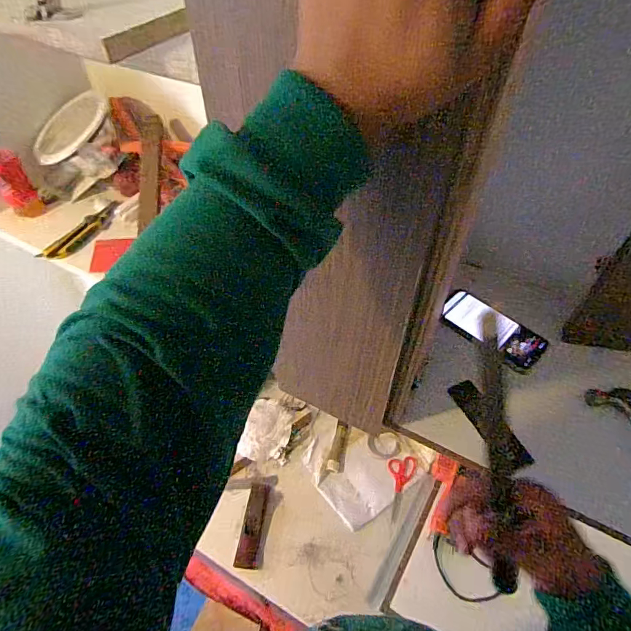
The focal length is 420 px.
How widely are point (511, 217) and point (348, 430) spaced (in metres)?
0.745

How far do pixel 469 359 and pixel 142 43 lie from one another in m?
0.561

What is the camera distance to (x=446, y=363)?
624mm

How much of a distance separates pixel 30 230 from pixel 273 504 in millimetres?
850

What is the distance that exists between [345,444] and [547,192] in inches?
32.04

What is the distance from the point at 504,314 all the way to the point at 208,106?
1.753ft

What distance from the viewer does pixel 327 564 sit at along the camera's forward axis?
3.270ft

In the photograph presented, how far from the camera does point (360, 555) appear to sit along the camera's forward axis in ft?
3.276

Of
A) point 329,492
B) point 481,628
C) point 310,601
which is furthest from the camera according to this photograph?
point 329,492

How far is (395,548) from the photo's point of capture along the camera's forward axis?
98.6cm

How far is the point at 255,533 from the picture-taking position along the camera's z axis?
1.040 metres

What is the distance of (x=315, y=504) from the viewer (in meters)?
1.084

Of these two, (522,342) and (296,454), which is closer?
(522,342)

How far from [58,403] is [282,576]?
0.958 metres

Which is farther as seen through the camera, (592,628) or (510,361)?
(510,361)

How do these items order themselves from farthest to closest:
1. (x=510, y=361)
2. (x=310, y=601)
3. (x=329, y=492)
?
(x=329, y=492) → (x=310, y=601) → (x=510, y=361)

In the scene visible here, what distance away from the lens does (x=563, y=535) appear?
0.380 m

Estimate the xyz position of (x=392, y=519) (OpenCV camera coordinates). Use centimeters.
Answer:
(19.0, 50.7, 103.5)

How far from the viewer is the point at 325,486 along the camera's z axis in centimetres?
110.6

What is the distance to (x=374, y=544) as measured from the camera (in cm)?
100.7

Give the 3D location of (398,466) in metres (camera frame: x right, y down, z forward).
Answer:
(0.223, 0.407, 1.126)

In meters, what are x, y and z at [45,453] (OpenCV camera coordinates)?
(-0.132, 0.067, 0.204)

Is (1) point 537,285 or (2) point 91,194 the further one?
(2) point 91,194
